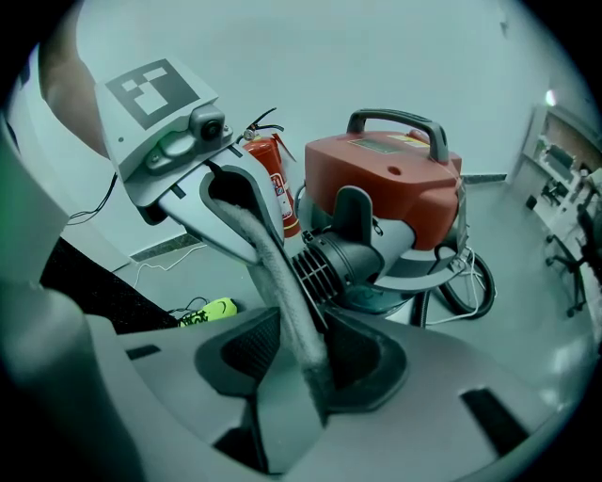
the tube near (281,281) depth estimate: 99 millimeters
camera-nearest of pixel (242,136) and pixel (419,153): pixel (419,153)
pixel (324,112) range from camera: 398 millimeters
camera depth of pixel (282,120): 408 millimeters
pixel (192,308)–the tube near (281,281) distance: 671 millimeters
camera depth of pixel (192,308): 496 millimeters
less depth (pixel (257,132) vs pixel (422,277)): pixel (422,277)
